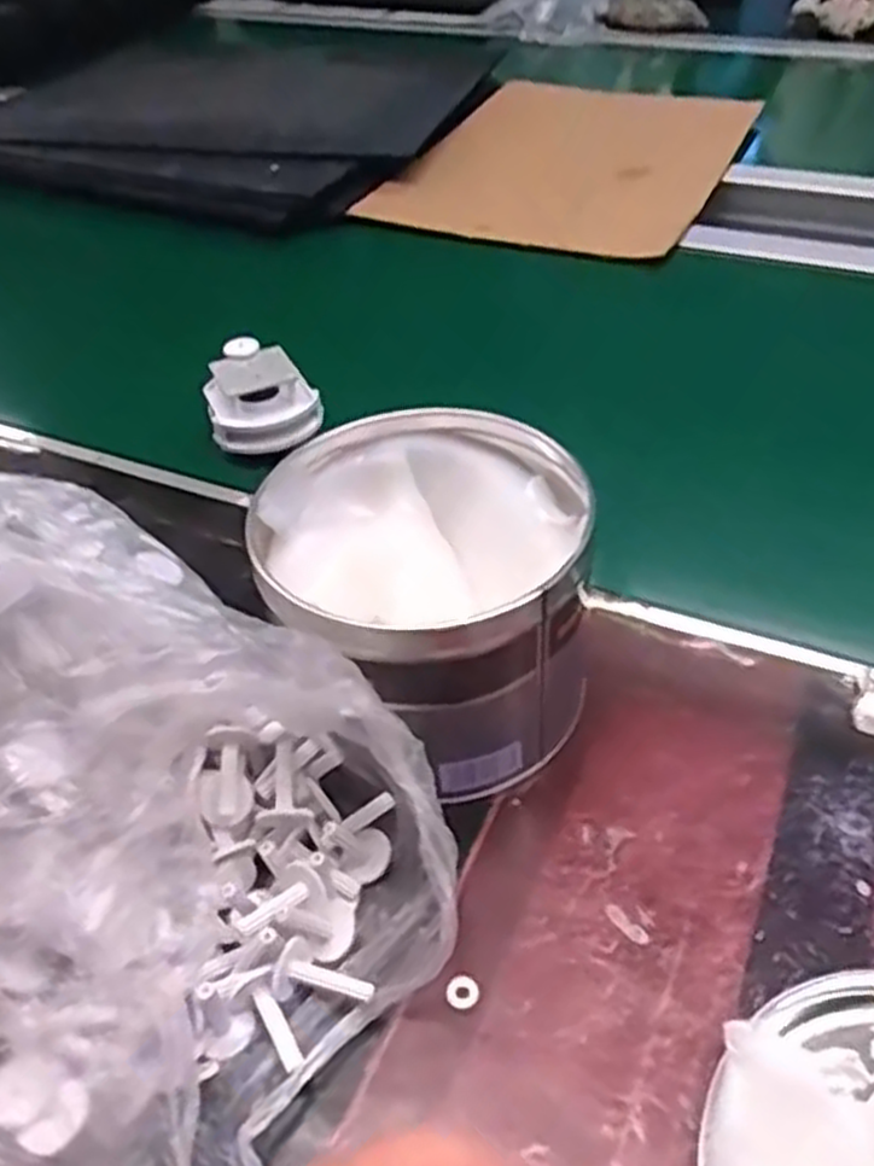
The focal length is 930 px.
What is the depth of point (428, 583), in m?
0.326
